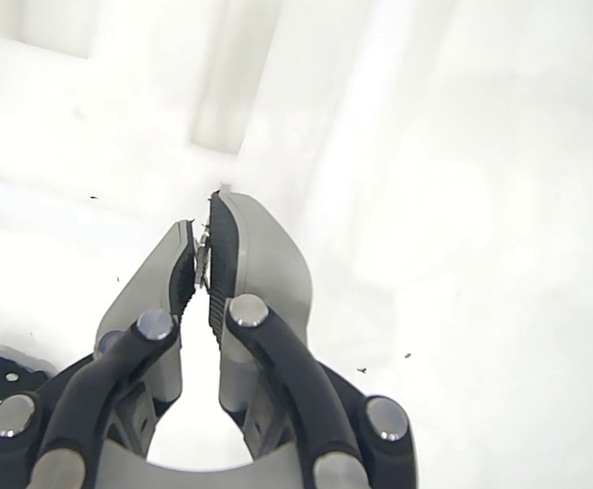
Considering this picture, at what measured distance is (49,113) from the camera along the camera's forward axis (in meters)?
0.142

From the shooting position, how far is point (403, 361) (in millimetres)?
237

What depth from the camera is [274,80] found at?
148mm

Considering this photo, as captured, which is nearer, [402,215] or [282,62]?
[282,62]

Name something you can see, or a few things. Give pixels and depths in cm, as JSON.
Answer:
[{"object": "key", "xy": [198, 257], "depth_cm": 11.5}]

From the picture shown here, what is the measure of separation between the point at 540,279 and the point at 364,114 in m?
0.142

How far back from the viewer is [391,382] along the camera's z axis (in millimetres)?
243

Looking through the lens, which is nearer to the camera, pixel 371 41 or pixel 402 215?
pixel 371 41

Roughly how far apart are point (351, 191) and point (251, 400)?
0.132 m

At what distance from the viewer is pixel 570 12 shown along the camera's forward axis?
0.173 metres

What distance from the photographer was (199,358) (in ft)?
0.748

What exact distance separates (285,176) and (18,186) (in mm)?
124

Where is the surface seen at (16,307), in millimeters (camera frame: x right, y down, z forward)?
(-177, 42, 207)

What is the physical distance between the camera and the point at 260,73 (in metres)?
0.146

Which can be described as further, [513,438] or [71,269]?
[513,438]

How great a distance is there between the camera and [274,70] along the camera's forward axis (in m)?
0.146

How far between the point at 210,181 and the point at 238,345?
9.5cm

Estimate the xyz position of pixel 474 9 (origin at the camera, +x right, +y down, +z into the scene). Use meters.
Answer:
(0.078, -0.102, 0.169)
